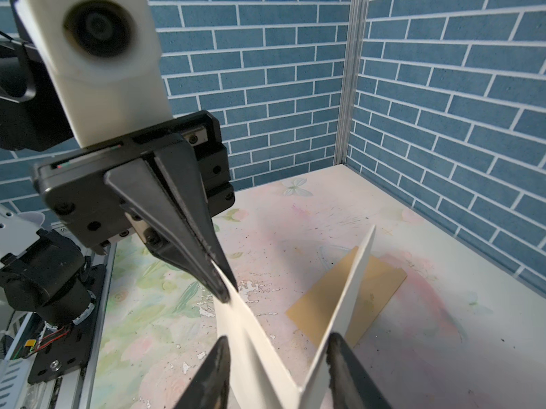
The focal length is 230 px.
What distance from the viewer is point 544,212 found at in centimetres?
39.2

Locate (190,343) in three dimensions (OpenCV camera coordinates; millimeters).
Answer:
(-128, 205, 355)

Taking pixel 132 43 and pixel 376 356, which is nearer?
pixel 132 43

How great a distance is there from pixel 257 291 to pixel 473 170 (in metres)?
0.504

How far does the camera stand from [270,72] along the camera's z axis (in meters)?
0.641

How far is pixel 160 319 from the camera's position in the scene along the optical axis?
0.389m

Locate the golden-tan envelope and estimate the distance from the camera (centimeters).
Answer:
(384, 278), 43.5 centimeters

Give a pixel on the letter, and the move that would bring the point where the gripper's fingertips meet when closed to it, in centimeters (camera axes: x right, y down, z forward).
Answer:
(254,329), offset (-0.7, -1.1, -0.9)

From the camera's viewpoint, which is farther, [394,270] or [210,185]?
[394,270]

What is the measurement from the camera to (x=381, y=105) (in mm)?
663

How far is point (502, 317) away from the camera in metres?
0.365

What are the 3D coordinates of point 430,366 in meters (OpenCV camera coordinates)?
(0.224, 0.215, 0.315)

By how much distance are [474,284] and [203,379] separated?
1.744 feet

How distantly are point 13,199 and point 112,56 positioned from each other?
0.712 metres

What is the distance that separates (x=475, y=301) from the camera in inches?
15.26

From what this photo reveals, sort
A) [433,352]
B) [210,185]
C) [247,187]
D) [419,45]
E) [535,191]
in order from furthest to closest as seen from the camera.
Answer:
[247,187] > [419,45] > [535,191] > [433,352] > [210,185]

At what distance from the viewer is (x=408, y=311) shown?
38.0 centimetres

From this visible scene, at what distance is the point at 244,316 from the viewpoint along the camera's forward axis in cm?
9.2

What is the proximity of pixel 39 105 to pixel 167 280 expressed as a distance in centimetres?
35.4
